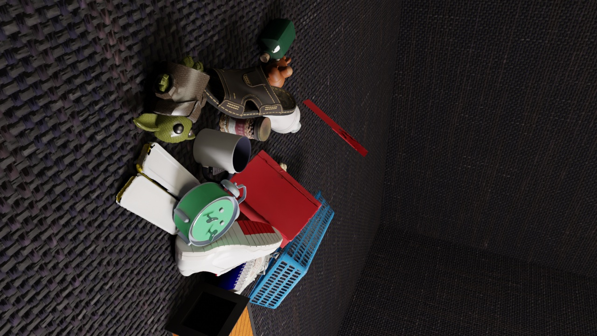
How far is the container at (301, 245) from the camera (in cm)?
133.0
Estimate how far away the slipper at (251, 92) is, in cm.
91.0
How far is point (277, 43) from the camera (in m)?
1.04
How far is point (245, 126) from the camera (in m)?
0.95
